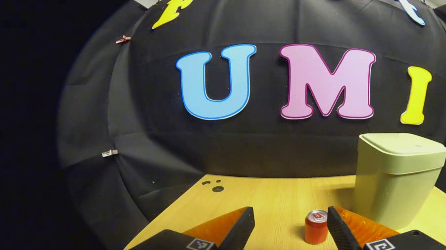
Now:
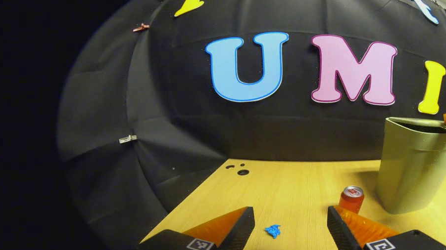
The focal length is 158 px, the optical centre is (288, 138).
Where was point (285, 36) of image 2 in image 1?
[252, 49]
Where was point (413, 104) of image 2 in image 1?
[394, 116]
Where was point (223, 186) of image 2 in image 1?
[197, 202]
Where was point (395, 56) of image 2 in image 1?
[373, 64]
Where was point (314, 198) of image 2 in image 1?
[286, 216]
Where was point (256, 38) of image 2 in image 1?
[224, 52]
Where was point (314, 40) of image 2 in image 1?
[282, 51]
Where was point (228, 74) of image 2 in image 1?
[197, 91]
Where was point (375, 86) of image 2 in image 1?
[351, 98]
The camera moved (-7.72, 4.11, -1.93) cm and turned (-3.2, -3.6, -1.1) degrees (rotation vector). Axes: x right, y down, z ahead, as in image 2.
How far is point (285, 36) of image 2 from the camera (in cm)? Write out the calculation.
Match in image 1: (252, 49)
Lens distortion: too large to triangulate
Estimated depth ≈ 47.7 cm
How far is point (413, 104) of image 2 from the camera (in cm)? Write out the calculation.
Match in image 1: (394, 116)
Lens distortion: too large to triangulate
Estimated depth ≈ 52.4 cm
